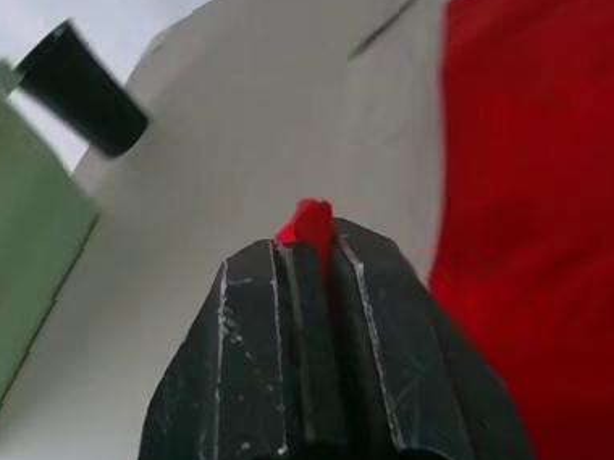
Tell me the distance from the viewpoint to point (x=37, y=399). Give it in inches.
around 15 inches
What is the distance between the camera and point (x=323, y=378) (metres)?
around 0.06 metres
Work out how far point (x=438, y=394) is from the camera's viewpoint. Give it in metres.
around 0.06 metres
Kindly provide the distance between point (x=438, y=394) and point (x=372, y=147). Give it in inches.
around 11 inches
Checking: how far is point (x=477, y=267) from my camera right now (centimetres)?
around 23 centimetres
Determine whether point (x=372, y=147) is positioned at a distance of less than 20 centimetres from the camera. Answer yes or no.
no
